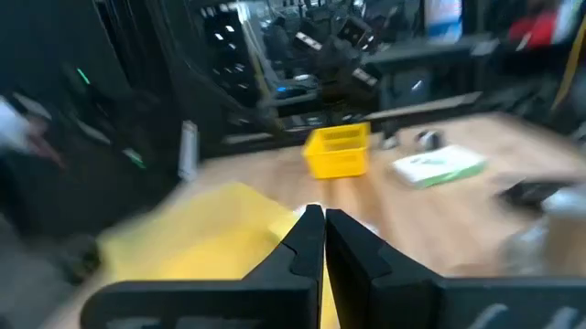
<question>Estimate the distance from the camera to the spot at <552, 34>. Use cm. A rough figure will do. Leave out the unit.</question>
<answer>210</answer>
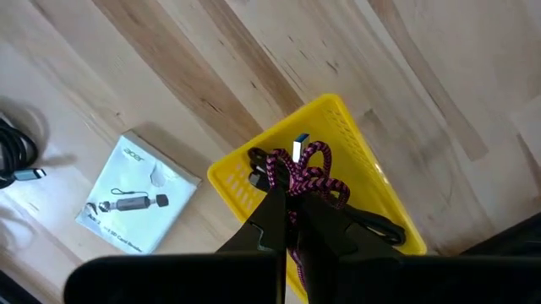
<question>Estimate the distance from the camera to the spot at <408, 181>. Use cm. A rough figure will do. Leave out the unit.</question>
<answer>26</answer>
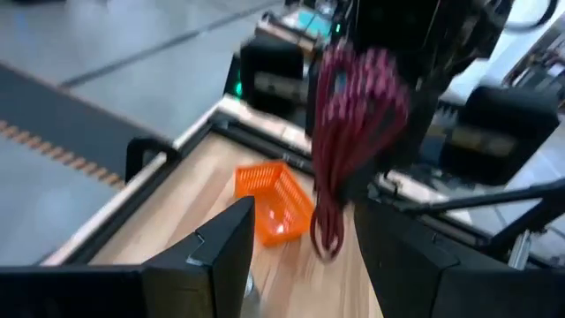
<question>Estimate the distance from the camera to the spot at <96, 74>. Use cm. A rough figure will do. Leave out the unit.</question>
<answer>219</answer>
